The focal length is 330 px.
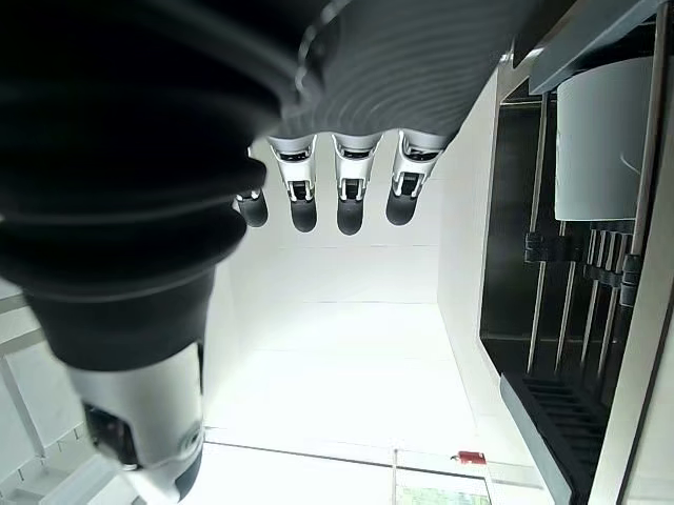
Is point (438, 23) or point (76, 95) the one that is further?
point (438, 23)

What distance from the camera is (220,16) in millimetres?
53

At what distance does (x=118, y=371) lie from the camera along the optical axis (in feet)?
0.210

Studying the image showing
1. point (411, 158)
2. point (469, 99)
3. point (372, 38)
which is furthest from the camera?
point (411, 158)

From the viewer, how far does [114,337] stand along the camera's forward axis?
6.1 centimetres

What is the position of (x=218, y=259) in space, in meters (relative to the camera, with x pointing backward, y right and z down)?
(-0.068, -0.022, -0.002)

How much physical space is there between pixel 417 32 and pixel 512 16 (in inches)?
0.91

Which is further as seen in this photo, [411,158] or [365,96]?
[411,158]

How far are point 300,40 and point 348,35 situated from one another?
11 millimetres

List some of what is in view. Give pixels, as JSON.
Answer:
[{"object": "white cylinder", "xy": [602, 138]}]

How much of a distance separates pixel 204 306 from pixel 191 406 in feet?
0.081

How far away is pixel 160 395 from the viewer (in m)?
0.070

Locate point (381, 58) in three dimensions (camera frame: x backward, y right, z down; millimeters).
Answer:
(-72, 13, -47)

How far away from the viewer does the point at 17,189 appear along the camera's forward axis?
46mm

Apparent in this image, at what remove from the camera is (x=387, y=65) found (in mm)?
75

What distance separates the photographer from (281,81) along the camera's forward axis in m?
0.063

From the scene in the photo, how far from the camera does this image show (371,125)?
0.095 m

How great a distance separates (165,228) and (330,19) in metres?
0.050
